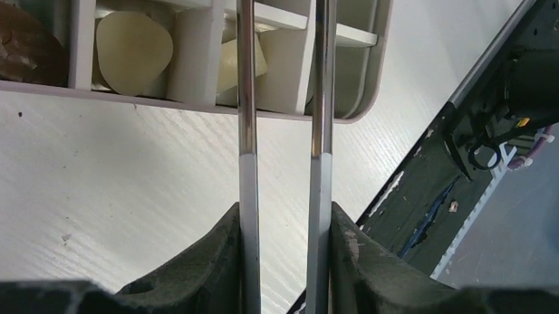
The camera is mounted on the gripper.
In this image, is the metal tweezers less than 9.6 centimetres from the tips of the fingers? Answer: yep
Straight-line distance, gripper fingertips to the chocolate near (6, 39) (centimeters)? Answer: 11.5 centimetres
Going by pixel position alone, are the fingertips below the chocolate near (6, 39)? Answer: yep
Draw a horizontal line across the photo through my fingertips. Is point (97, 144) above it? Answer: yep
